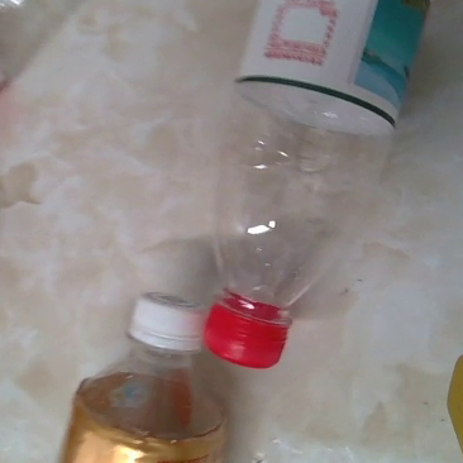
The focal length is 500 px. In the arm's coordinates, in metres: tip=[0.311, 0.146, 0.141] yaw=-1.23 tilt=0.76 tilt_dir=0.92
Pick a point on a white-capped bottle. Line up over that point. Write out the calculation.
White-capped bottle: pixel (148, 416)
Spot straight below the gripper: (355, 322)
Offset right in the image ≈ -0.067 m
Offset up in the image ≈ -0.033 m
Image right, in the arm's axes = (cos(yaw), sin(yaw)) = (cos(-1.23), sin(-1.23)) = (0.334, -0.942)
Image up, in the arm's axes = (-sin(yaw), cos(yaw)) = (0.942, 0.334)
Move = offset right · image right + offset up · image up = -0.067 · (0.334, -0.942) + (-0.033) · (0.942, 0.334) = (-0.053, 0.052) m
New position = tip + move = (0.311, 0.146) + (-0.053, 0.052) = (0.258, 0.198) m
Distance to move = √((-0.053)² + 0.052²) = 0.074 m
Lined up already (within 0.02 m)? 0.074 ≥ 0.02, so no
